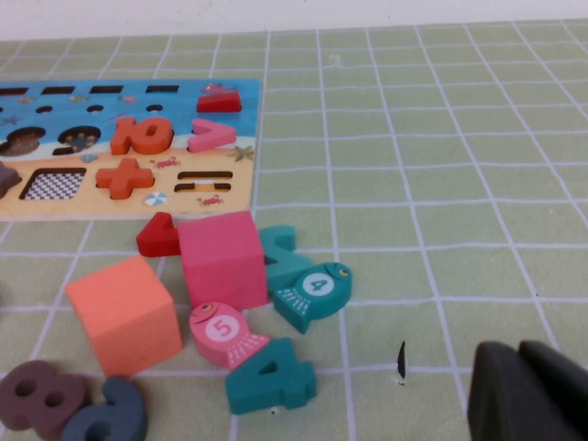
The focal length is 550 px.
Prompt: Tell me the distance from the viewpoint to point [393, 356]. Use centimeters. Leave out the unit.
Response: 26.0

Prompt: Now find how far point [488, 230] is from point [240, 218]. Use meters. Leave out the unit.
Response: 0.152

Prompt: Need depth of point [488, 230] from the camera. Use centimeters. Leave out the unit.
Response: 33.1

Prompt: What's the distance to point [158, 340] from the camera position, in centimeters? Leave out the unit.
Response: 24.9

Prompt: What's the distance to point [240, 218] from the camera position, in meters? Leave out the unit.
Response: 0.280

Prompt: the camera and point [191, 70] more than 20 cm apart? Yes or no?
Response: Yes

